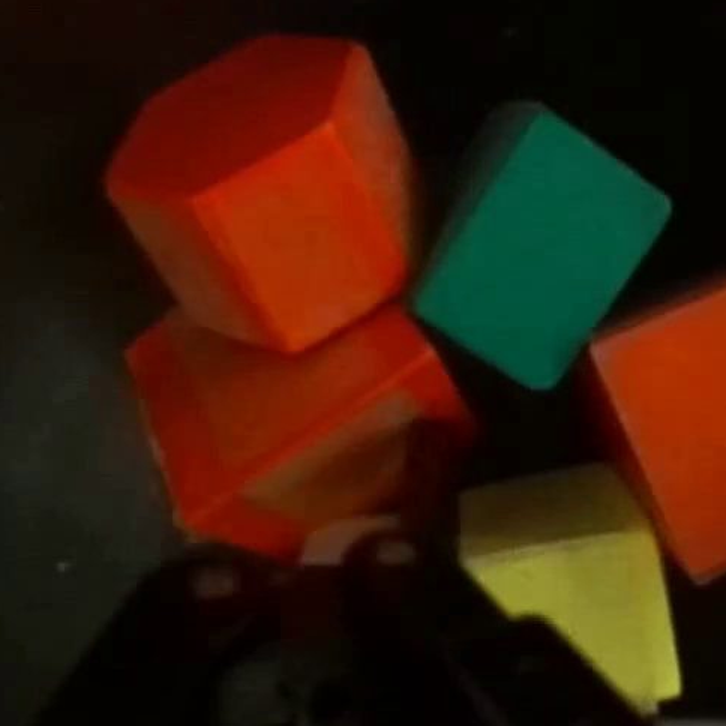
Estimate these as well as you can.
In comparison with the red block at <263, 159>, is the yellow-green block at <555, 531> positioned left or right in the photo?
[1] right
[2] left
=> 1
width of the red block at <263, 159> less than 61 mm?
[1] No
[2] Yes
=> 2
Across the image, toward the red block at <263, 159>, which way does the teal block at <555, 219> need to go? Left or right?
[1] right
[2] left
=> 2
